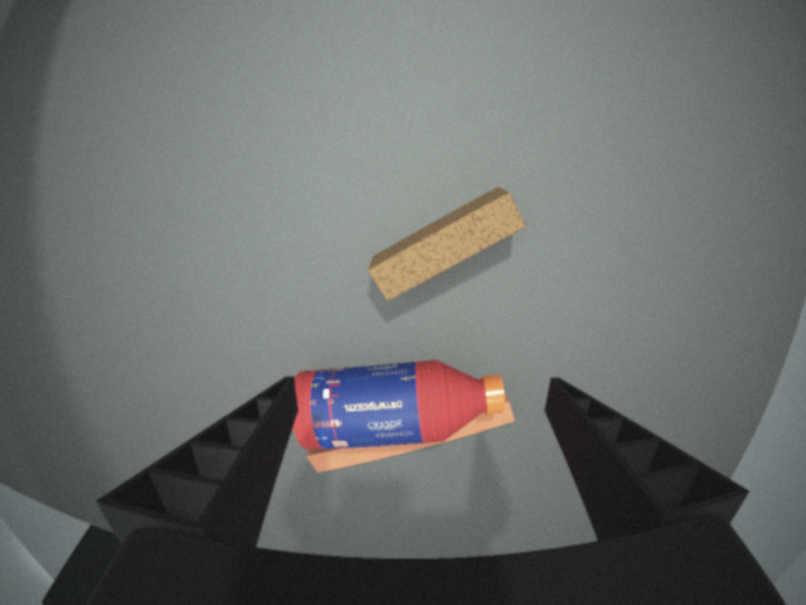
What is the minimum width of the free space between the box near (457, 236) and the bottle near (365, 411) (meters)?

0.055

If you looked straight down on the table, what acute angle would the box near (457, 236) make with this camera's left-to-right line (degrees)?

30

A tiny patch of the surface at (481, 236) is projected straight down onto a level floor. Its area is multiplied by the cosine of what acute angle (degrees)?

0

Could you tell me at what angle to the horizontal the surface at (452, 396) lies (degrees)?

49

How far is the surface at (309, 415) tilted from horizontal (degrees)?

29

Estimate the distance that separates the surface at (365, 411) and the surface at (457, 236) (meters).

0.133

